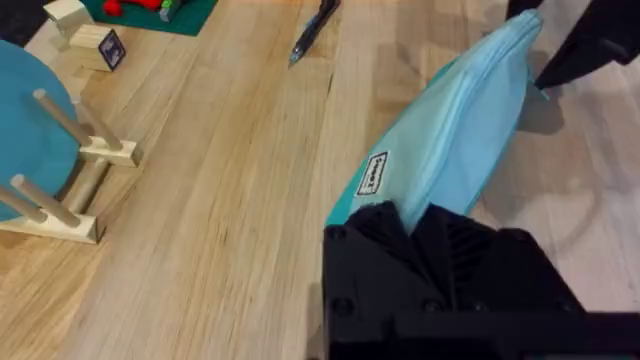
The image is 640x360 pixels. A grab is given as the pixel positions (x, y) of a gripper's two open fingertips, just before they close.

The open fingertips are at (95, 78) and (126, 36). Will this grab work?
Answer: Yes

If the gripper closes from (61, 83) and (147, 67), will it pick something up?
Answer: No

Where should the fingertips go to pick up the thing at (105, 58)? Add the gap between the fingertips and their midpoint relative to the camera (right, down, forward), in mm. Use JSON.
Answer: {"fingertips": [[78, 77], [123, 34]], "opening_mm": 66, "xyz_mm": [-209, -124, 353]}

